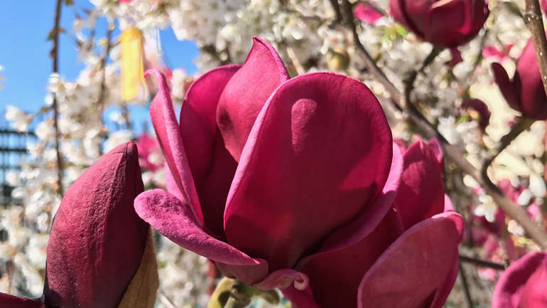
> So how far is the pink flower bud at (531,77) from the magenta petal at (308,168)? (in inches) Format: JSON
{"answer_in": 10}
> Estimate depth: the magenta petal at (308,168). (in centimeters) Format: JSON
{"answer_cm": 39}
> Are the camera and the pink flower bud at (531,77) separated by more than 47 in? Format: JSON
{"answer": false}
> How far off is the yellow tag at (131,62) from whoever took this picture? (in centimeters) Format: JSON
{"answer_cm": 126}
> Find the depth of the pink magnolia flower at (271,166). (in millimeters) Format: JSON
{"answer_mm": 392}
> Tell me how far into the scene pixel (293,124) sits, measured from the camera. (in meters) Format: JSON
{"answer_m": 0.39}
